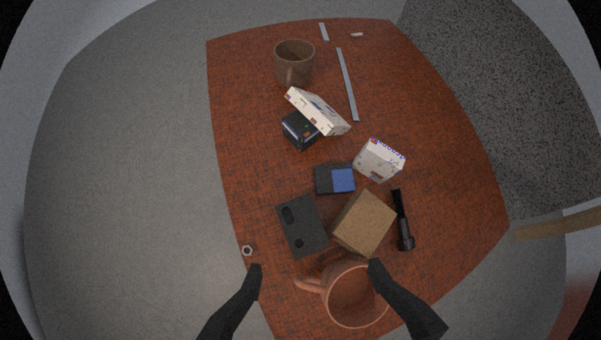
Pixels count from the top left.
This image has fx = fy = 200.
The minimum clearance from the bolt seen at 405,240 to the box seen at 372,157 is 2.0 centimeters.
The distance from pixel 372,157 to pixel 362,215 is 8.4 centimeters.
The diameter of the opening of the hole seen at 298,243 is 1.2 centimeters.
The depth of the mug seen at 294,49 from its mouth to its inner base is 6.6 centimeters.
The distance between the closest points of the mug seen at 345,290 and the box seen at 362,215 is 0.6 centimeters.
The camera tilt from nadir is 18 deg.
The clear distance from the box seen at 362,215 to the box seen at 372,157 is 4.4 centimeters.
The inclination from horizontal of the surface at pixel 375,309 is 89 deg.
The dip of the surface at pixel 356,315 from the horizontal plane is 89 deg.
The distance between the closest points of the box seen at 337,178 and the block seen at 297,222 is 1.6 centimeters.
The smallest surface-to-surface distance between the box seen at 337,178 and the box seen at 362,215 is 0.5 centimeters.
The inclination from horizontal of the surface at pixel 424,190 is 0 deg.
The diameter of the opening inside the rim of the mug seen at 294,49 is 7.3 centimeters.
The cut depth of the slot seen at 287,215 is 1.5 centimeters.
